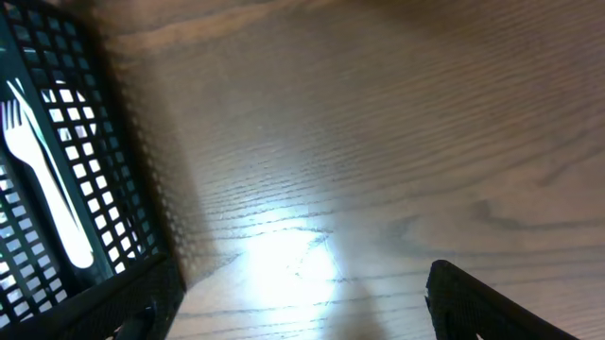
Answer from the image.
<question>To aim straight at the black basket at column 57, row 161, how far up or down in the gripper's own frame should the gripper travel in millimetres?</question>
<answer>Up 2 millimeters.</answer>
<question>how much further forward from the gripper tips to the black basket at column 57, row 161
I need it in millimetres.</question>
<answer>About 89 millimeters.</answer>
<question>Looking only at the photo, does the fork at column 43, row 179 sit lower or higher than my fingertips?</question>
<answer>Higher.</answer>
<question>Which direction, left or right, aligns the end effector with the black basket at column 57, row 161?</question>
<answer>Left.</answer>
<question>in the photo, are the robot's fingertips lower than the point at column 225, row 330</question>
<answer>No.</answer>
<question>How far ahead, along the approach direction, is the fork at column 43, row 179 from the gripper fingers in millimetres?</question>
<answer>About 166 millimeters.</answer>
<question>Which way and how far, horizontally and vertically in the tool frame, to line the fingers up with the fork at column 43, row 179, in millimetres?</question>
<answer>Left 228 millimeters, down 49 millimeters.</answer>
